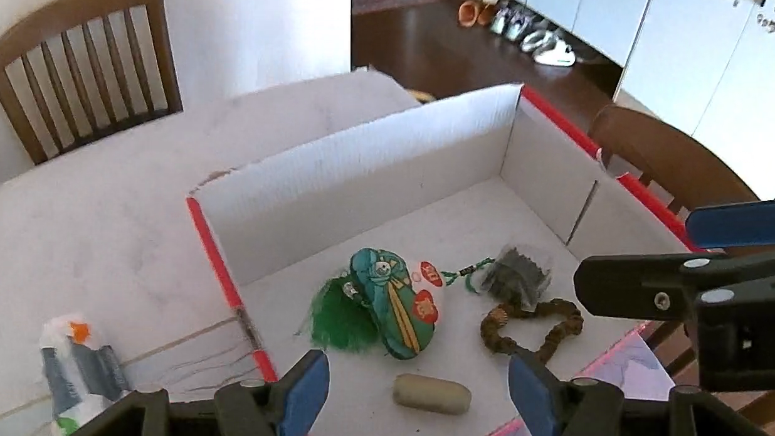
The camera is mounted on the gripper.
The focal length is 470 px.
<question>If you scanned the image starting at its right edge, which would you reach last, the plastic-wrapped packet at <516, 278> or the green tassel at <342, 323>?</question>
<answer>the green tassel</answer>
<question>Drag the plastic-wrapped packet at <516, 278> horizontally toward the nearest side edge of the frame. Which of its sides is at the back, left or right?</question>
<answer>left</answer>
